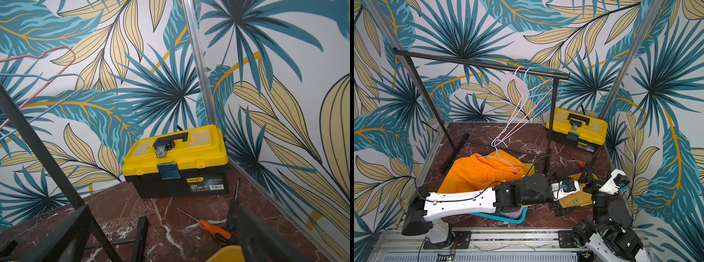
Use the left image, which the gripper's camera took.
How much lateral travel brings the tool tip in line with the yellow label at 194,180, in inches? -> right 4.0 inches
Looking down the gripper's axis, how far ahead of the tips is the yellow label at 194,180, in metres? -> about 0.298 metres
